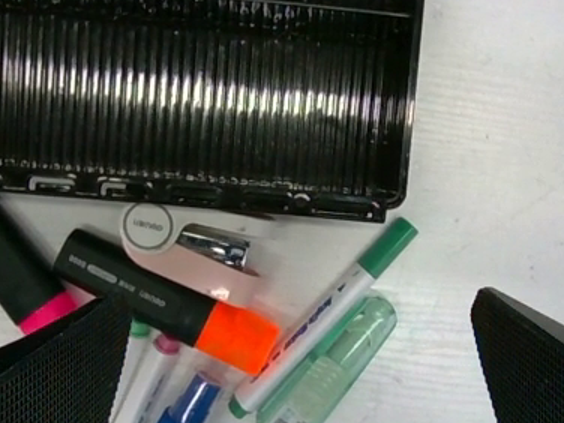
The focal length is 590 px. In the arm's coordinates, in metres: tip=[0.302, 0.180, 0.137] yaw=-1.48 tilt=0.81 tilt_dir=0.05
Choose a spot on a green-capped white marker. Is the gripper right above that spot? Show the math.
Green-capped white marker: pixel (324, 305)
Where the gripper would land: (292, 243)
Error right in the picture ≈ 0.014 m
Error up in the picture ≈ -0.028 m
Picture right, in the arm's axes = (cos(yaw), sin(yaw)) = (cos(-1.48), sin(-1.48)) = (0.091, -0.996)
Picture up, in the arm's axes = (-sin(yaw), cos(yaw)) = (0.996, 0.091)
Move = error right · picture right + error up · picture up = 0.014 · (0.091, -0.996) + (-0.028) · (0.996, 0.091) = (-0.027, -0.016) m
Goal = tip + move = (0.302, 0.180) + (-0.027, -0.016) = (0.275, 0.164) m
Distance to move = √((-0.027)² + (-0.016)²) = 0.031 m
Lined up (within 0.02 m)? 0.031 ≥ 0.02, so no
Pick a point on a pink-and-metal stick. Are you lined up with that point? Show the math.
Pink-and-metal stick: pixel (188, 242)
Where the gripper would land: (292, 243)
Error right in the picture ≈ -0.046 m
Error up in the picture ≈ 0.003 m
Picture right, in the arm's axes = (cos(yaw), sin(yaw)) = (cos(-1.48), sin(-1.48)) = (0.091, -0.996)
Picture up, in the arm's axes = (-sin(yaw), cos(yaw)) = (0.996, 0.091)
Move = error right · picture right + error up · picture up = -0.046 · (0.091, -0.996) + 0.003 · (0.996, 0.091) = (-0.001, 0.046) m
Goal = tip + move = (0.302, 0.180) + (-0.001, 0.046) = (0.301, 0.226) m
Distance to move = √((-0.001)² + 0.046²) = 0.046 m
Lined up (within 0.02 m)? 0.046 ≥ 0.02, so no
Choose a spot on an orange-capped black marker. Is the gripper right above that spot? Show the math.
Orange-capped black marker: pixel (167, 302)
Where the gripper would land: (292, 243)
Error right in the picture ≈ -0.056 m
Error up in the picture ≈ -0.024 m
Picture right, in the arm's axes = (cos(yaw), sin(yaw)) = (cos(-1.48), sin(-1.48)) = (0.091, -0.996)
Picture up, in the arm's axes = (-sin(yaw), cos(yaw)) = (0.996, 0.091)
Move = error right · picture right + error up · picture up = -0.056 · (0.091, -0.996) + (-0.024) · (0.996, 0.091) = (-0.029, 0.054) m
Goal = tip + move = (0.302, 0.180) + (-0.029, 0.054) = (0.273, 0.234) m
Distance to move = √((-0.029)² + 0.054²) = 0.061 m
Lined up (within 0.02 m)? 0.061 ≥ 0.02, so no
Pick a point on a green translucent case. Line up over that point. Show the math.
Green translucent case: pixel (327, 372)
Where the gripper would land: (292, 243)
Error right in the picture ≈ 0.016 m
Error up in the picture ≈ -0.059 m
Picture right, in the arm's axes = (cos(yaw), sin(yaw)) = (cos(-1.48), sin(-1.48)) = (0.091, -0.996)
Picture up, in the arm's axes = (-sin(yaw), cos(yaw)) = (0.996, 0.091)
Move = error right · picture right + error up · picture up = 0.016 · (0.091, -0.996) + (-0.059) · (0.996, 0.091) = (-0.057, -0.021) m
Goal = tip + move = (0.302, 0.180) + (-0.057, -0.021) = (0.245, 0.159) m
Distance to move = √((-0.057)² + (-0.021)²) = 0.061 m
Lined up before moving (within 0.02 m)? 0.061 ≥ 0.02, so no
